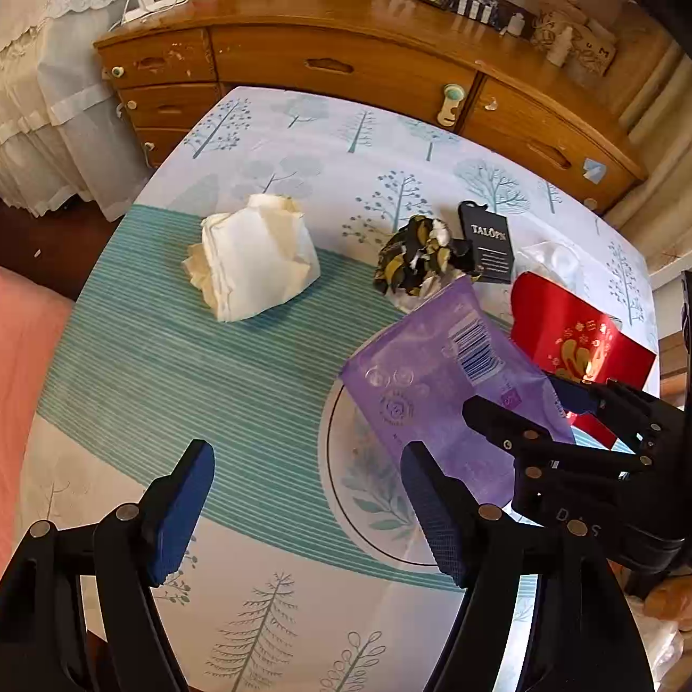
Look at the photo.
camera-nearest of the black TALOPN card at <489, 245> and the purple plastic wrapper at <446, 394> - The purple plastic wrapper.
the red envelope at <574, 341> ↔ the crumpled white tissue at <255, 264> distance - 23.0 centimetres.
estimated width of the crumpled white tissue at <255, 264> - 9.0 centimetres.
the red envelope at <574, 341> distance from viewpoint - 17.1 centimetres.
